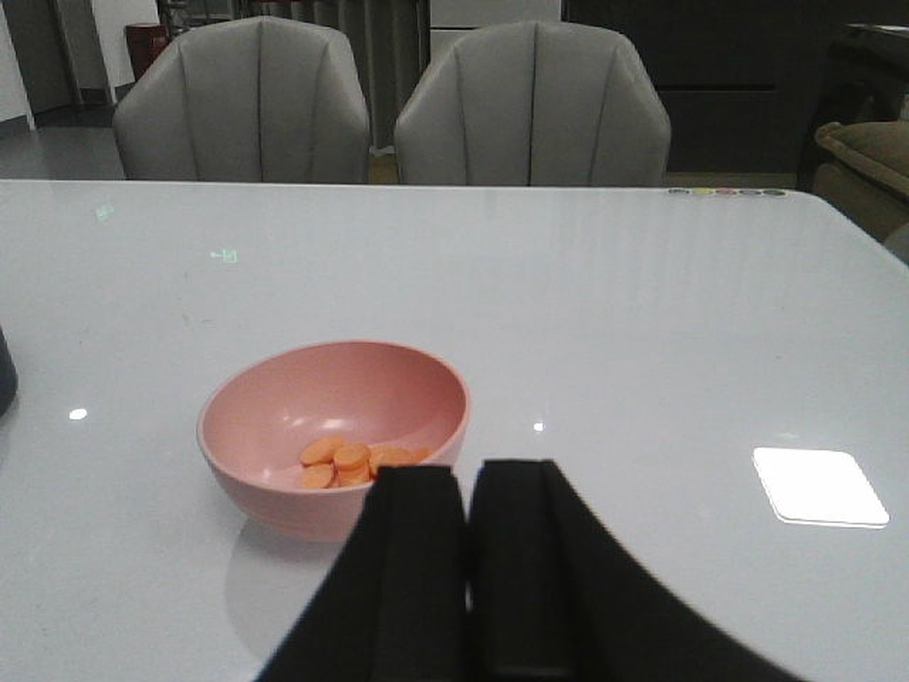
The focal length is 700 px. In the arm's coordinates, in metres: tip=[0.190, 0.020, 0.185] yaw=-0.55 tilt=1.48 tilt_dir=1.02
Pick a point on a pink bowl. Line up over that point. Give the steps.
Pink bowl: at (371, 391)
Where the gripper would land: (468, 516)
Error right in the image ≈ -0.060 m
Error up in the image ≈ 0.272 m
Image right, in the arm's axes = (cos(yaw), sin(yaw)) = (cos(-0.55), sin(-0.55)) = (0.853, -0.523)
Image up, in the arm's axes = (-sin(yaw), cos(yaw)) = (0.523, 0.853)
Move = error right · image right + error up · image up = -0.060 · (0.853, -0.523) + 0.272 · (0.523, 0.853) = (0.091, 0.263) m
Goal = tip + move = (0.190, 0.020) + (0.091, 0.263) = (0.281, 0.283) m
Distance to move = √(0.091² + 0.263²) = 0.278 m
Lined up before moving (within 0.02 m)? 0.278 ≥ 0.02, so no
